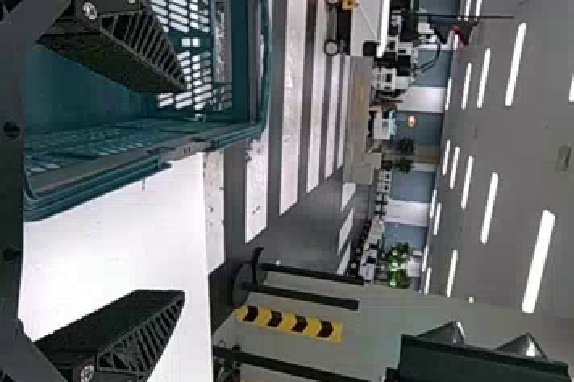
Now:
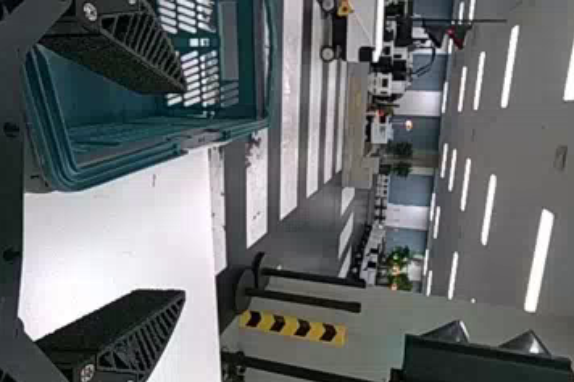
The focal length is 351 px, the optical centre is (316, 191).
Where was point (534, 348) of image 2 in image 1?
[530, 352]
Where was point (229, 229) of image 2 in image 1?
[228, 223]
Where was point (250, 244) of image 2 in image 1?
[249, 238]
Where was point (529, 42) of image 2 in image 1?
[536, 41]
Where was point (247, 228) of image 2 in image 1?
[246, 222]
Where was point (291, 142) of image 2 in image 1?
[292, 137]
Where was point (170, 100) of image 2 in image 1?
[161, 102]
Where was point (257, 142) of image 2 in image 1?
[257, 137]
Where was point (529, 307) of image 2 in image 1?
[527, 307]
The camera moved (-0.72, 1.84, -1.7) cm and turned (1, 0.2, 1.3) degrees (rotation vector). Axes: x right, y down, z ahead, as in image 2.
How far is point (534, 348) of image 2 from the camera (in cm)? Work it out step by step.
Same point in image 1: (530, 352)
Lens distortion: small
Without the rotation = (530, 352) rotated by (-1, -0.2, -1.3) degrees = (534, 354)
Shift in y = 354 - 348 = 6 px, too small to triangulate
Depth by eye ≈ 166.6 cm
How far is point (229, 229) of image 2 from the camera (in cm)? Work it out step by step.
Same point in image 1: (228, 223)
Lens distortion: small
Without the rotation = (228, 223) rotated by (-1, -0.2, -1.3) degrees = (227, 231)
Shift in x = 227 - 229 = -2 px, too small to triangulate
Depth by eye ≈ 233.1 cm
